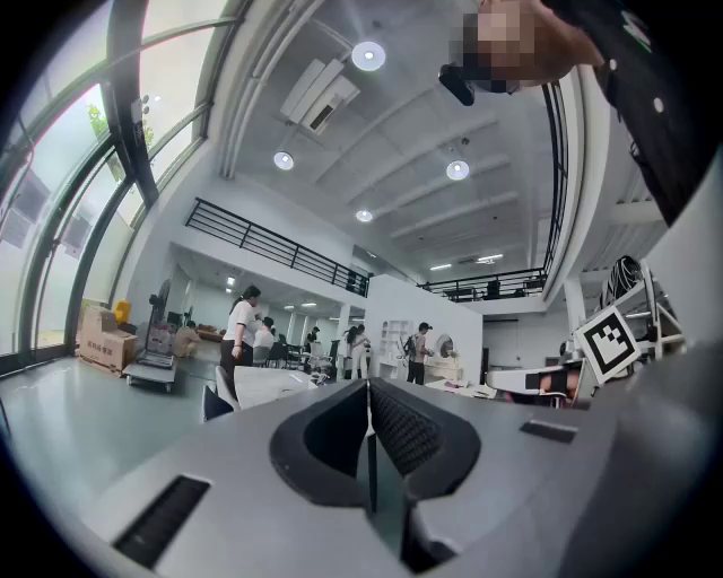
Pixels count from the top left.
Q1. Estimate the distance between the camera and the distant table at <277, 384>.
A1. Depth: 3.4 feet.

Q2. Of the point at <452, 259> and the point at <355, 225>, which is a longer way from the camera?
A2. Probably the point at <452, 259>.

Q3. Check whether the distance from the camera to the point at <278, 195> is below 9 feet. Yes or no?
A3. No.

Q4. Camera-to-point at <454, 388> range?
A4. It's roughly 4.9 feet from the lens.

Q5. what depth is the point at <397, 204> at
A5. Maybe 19.0 feet.

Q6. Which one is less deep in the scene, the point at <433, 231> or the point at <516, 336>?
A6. The point at <516, 336>, it seems.

